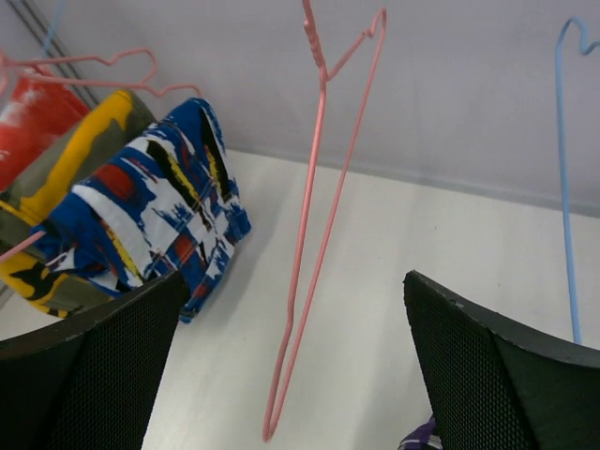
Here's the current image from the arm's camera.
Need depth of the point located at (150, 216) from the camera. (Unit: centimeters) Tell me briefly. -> Estimated at 40.9 cm.
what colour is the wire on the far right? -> it's light blue.
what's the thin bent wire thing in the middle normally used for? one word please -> hanging
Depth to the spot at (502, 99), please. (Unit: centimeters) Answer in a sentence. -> It's about 53.0 cm away.
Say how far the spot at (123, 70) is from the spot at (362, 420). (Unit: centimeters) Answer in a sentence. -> The distance is about 79.3 cm.
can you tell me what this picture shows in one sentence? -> a gripper's two dark fingers reach over a white surface with some thin wire hangers and a bundle of colourful patterned fabric on the left.
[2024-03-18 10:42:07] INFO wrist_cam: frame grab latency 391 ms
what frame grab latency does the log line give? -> 391 ms
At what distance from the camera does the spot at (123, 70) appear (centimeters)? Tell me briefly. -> Approximately 76.6 cm.
